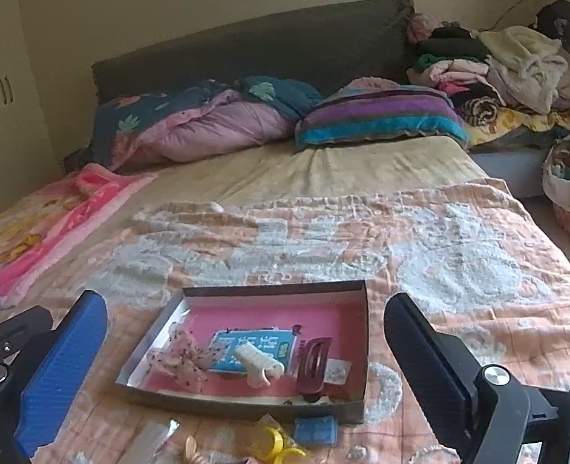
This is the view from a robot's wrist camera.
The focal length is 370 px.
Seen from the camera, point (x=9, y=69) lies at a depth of 6.9 feet.
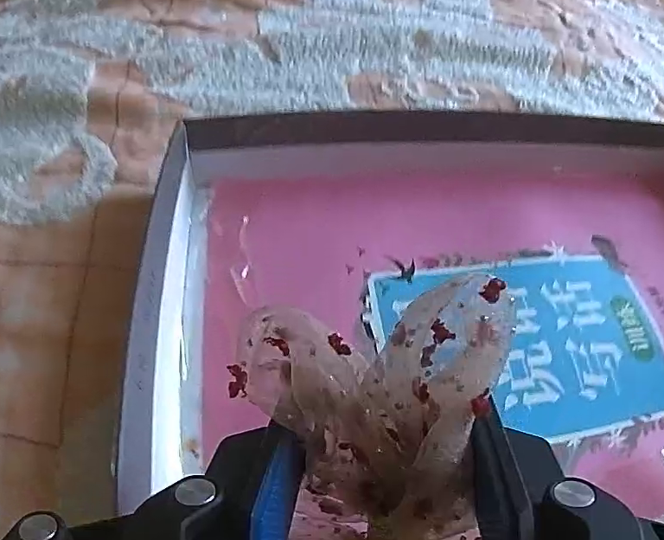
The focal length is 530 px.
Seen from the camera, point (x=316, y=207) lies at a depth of 0.8 feet.
